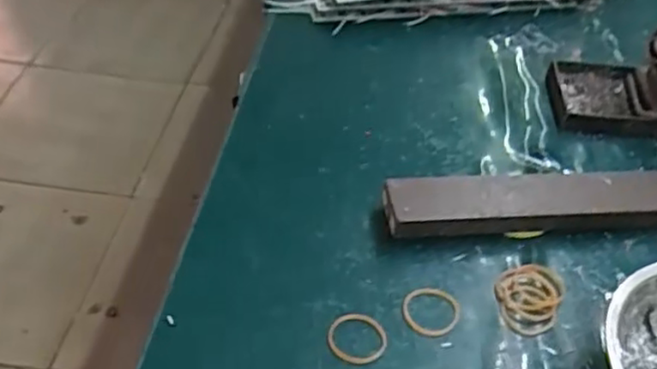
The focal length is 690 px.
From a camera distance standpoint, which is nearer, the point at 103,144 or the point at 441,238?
the point at 441,238

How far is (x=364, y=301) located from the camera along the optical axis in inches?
14.57

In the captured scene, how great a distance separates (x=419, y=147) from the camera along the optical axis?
0.464m

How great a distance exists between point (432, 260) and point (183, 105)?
1.239 meters

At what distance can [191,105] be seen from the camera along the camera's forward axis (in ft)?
5.104

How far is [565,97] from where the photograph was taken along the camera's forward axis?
1.625 feet

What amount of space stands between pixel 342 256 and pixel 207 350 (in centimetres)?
9.4

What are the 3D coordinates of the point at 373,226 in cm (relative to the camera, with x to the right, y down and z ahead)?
(2.7, 2.5, 41.1)

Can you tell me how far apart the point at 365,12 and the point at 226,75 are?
1.035 metres

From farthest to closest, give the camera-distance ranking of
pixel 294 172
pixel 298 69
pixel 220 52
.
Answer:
1. pixel 220 52
2. pixel 298 69
3. pixel 294 172

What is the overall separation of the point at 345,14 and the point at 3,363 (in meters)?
0.895

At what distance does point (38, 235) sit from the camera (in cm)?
143.3

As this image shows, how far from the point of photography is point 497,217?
396 mm

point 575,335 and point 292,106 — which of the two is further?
point 292,106

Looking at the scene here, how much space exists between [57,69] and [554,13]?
1425 mm

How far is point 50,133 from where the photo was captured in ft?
5.192

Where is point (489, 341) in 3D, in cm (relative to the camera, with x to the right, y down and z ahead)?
(8.3, 8.2, 35.6)

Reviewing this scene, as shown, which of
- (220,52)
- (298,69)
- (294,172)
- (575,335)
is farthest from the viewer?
(220,52)

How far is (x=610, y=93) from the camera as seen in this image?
0.504 metres

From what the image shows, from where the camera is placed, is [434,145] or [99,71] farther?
[99,71]

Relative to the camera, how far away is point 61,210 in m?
1.470

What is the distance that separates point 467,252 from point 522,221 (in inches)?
1.50

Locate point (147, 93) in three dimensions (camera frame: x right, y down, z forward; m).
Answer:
(-0.425, -0.213, 1.614)
